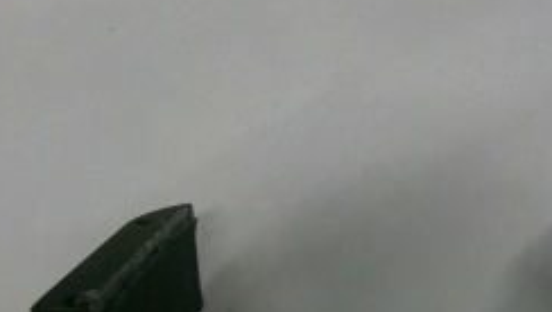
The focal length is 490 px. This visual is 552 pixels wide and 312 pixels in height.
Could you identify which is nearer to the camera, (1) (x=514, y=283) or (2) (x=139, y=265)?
(2) (x=139, y=265)

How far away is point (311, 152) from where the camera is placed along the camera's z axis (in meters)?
0.121

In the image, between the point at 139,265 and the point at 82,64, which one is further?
the point at 82,64

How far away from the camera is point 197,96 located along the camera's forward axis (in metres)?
0.134

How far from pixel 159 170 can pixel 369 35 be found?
6.8cm

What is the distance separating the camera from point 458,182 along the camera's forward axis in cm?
11.1

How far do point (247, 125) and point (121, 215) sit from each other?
0.037 m

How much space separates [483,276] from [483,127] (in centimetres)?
4.0

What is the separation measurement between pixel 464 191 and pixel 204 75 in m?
0.075

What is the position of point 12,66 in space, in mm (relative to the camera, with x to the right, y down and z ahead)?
(-71, -24, 147)

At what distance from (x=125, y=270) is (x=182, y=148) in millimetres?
58

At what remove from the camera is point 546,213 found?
104 mm

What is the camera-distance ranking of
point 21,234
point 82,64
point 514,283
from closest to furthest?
point 514,283 → point 21,234 → point 82,64

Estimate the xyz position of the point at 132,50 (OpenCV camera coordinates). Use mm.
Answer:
(-39, -29, 146)

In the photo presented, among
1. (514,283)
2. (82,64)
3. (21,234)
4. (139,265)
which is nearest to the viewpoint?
(139,265)

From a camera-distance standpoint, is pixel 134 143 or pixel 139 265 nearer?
pixel 139 265

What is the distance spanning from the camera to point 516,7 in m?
0.140

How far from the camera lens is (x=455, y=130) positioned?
11.9 centimetres

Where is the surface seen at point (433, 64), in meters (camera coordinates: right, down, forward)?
(0.043, -0.025, 0.131)

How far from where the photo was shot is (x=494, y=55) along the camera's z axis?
0.131 meters

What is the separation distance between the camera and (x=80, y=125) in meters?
0.133

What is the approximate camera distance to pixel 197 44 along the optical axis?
0.145 meters
